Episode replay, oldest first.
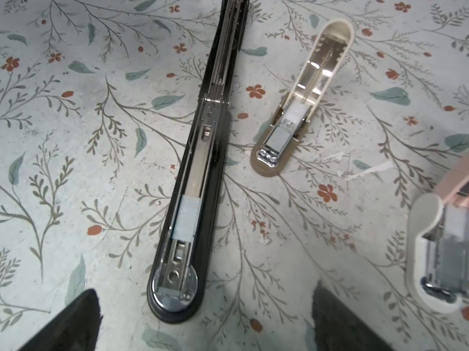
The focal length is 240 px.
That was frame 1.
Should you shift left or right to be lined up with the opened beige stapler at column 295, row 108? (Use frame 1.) right
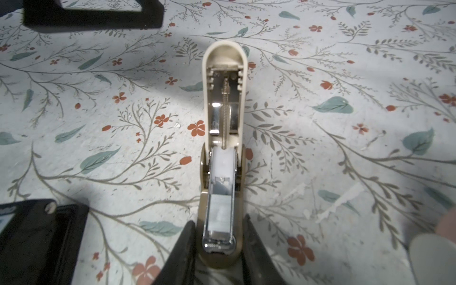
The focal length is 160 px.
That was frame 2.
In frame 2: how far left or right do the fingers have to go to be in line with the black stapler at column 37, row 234 left by 93 millimetres
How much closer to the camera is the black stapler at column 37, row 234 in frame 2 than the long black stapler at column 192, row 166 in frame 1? 79 millimetres
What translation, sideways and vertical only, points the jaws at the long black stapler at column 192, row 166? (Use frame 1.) left by 8 millimetres / up by 15 millimetres
